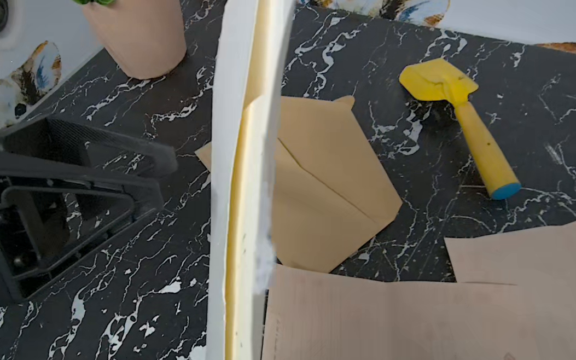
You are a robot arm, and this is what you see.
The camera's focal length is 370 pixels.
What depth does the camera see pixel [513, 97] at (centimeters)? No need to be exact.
Roughly 45 centimeters.
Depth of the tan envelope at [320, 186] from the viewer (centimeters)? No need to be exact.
Roughly 40 centimeters from the viewpoint.
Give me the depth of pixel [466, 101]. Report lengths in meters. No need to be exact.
0.41 meters.
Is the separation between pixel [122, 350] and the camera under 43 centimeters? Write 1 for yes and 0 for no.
1
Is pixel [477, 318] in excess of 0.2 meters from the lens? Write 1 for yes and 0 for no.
1
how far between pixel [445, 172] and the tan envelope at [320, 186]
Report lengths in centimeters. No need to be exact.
Just about 13 centimeters.
